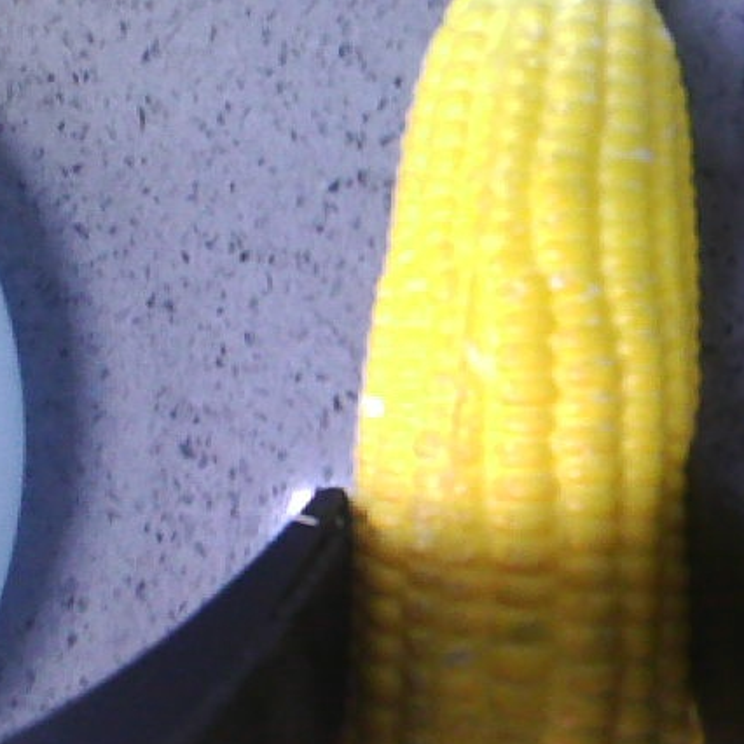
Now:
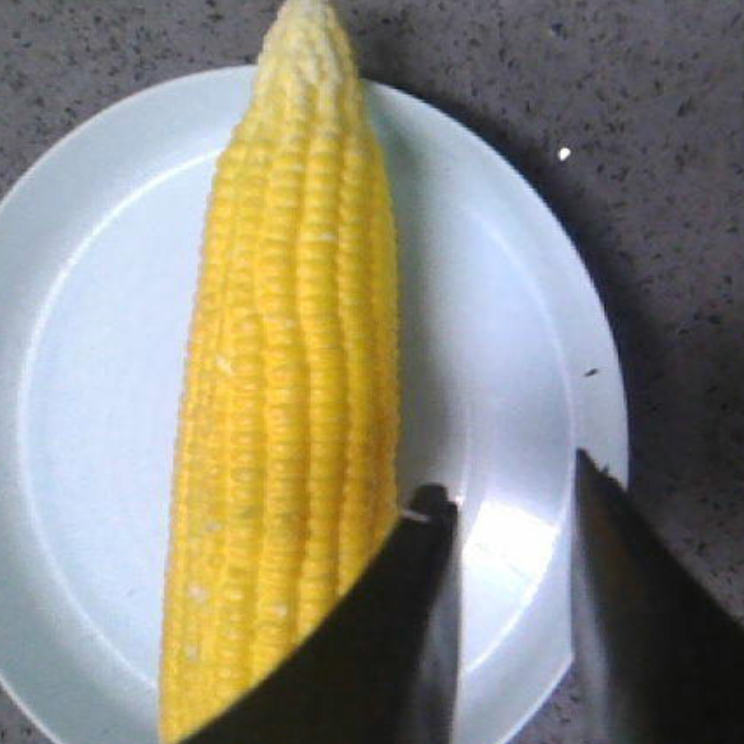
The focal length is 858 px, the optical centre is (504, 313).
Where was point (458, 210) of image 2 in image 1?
out of view
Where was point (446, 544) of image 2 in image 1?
on the gripper
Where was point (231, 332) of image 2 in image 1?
moved
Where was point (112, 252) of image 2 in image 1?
out of view
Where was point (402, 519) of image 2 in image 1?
on the gripper
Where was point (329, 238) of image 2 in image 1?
moved
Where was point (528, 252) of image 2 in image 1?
out of view
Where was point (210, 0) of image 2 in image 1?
out of view
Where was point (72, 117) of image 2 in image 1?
out of view
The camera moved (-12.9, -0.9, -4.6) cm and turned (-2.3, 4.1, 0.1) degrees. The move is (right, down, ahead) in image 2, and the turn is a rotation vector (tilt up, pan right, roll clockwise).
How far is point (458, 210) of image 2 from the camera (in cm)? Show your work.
In image 1: out of view, so can't triangulate
Estimated depth ≈ 21.0 cm
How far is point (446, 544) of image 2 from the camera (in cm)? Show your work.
In image 1: it moves with the camera, so can't triangulate
Estimated depth ≈ 10.4 cm
